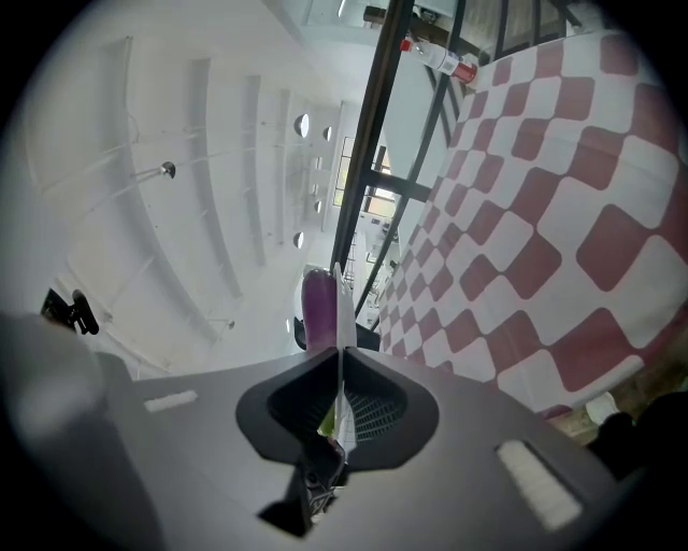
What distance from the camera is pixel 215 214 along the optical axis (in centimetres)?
275.2

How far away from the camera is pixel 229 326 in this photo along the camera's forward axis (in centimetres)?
328.3

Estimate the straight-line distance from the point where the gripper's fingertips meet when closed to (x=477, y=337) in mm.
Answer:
291

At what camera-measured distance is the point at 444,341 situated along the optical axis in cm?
32.4

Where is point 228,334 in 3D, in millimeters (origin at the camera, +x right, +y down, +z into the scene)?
(-2763, 1489, 3243)

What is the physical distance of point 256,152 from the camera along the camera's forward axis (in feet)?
9.878

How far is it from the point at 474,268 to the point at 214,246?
13.519 ft

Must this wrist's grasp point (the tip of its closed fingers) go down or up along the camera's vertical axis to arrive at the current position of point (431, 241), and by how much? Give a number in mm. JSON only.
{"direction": "up", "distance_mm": 146}

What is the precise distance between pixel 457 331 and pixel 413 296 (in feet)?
0.766

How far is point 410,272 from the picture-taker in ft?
1.911

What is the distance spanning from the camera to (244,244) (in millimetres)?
3858

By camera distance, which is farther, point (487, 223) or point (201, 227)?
point (201, 227)

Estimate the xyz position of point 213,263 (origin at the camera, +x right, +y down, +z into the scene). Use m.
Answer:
(-2.889, -0.181, 3.009)

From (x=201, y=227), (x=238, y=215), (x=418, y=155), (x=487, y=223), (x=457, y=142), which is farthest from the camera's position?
(x=238, y=215)

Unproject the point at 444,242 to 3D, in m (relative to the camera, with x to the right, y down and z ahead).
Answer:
(0.271, -0.078, 0.401)

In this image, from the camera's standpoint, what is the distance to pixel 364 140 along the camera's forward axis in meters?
0.469

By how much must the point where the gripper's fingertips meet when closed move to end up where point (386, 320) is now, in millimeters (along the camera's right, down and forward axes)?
(195, 168, 602)

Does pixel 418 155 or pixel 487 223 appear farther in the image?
pixel 418 155

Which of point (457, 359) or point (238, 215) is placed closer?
point (457, 359)

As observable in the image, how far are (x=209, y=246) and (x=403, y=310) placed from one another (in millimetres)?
3853

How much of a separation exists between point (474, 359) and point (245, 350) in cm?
467.3

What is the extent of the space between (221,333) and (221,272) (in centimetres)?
141.3

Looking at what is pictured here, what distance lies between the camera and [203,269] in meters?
2.770

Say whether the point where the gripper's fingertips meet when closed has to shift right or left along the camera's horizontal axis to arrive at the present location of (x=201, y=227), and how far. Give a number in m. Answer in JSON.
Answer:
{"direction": "left", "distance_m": 2.785}

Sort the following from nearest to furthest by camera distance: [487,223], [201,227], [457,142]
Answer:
[487,223]
[457,142]
[201,227]

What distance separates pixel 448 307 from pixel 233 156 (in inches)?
165.47

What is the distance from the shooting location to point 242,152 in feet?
8.893
